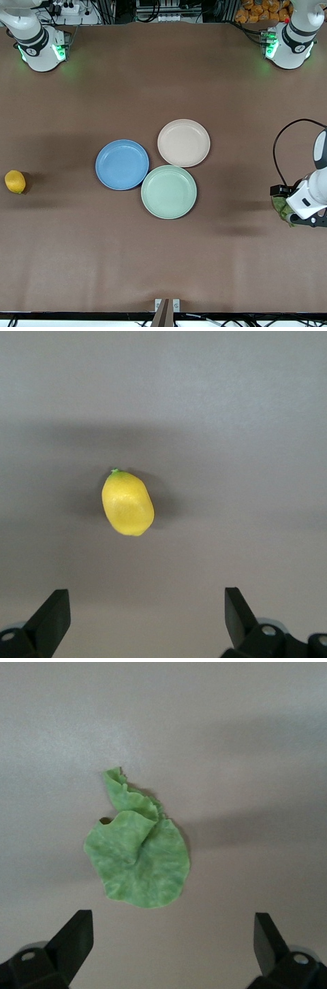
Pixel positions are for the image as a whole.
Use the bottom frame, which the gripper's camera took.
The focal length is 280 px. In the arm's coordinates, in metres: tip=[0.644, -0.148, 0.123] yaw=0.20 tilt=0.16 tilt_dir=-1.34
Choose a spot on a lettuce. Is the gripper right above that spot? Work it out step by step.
Lettuce: pixel (138, 856)
Spot straight below the gripper: (180, 854)
Gap right in the picture ≈ -0.043 m
Gap up in the picture ≈ 0.000 m
Picture right, in the arm's axes = (cos(yaw), sin(yaw)) = (cos(0.20), sin(0.20)) = (0.980, 0.199)
Picture up, in the arm's axes = (-sin(yaw), cos(yaw)) = (-0.199, 0.980)
Move = gap right × picture right + gap up × picture up = -0.043 × (0.980, 0.199) + 0.000 × (-0.199, 0.980) = (-0.042, -0.009) m
New position = tip + move = (0.644, -0.148) + (-0.042, -0.009) = (0.602, -0.157) m
Length of the move = √((-0.042)² + (-0.009)²) = 0.043 m
Lined up (within 0.02 m)? 0.043 ≥ 0.02, so no
